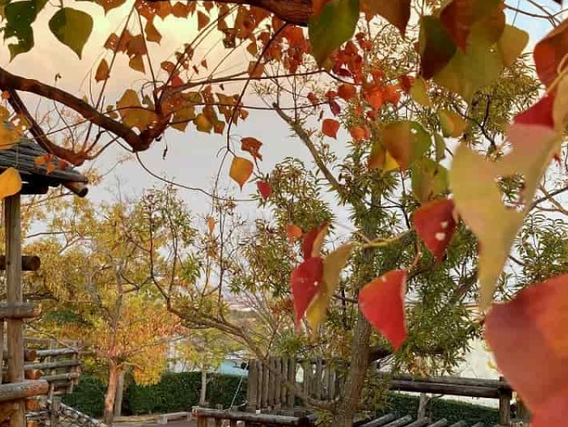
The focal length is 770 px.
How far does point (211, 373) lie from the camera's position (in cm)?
2001

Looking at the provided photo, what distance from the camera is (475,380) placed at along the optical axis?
368 inches

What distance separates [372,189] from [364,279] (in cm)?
86

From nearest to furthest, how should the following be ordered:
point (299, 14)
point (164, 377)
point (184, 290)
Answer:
point (299, 14) → point (184, 290) → point (164, 377)

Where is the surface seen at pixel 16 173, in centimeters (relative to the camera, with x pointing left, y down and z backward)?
(83, -13, -245)

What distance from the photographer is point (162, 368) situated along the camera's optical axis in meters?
17.4

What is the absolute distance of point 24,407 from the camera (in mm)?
6168

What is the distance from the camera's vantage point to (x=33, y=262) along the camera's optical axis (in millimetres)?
5891

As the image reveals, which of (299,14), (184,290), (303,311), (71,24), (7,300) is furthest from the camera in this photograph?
(184,290)

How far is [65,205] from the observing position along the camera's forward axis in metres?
15.9

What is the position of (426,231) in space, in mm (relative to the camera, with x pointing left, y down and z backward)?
(-83, 10, -445)

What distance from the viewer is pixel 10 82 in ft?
11.5

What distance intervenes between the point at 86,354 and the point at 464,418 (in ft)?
27.0

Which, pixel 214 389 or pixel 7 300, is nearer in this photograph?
pixel 7 300

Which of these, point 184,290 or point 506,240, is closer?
point 506,240

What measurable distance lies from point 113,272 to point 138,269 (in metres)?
0.58

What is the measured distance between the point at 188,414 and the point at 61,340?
4.28 meters

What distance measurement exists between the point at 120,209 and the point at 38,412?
5948 millimetres

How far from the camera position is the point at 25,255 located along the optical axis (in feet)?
19.0

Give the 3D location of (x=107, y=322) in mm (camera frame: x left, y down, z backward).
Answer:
(3714, 2268, -16752)

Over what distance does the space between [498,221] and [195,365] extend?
20.4 meters

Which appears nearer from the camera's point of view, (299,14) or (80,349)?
(299,14)

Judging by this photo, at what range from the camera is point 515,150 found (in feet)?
0.94
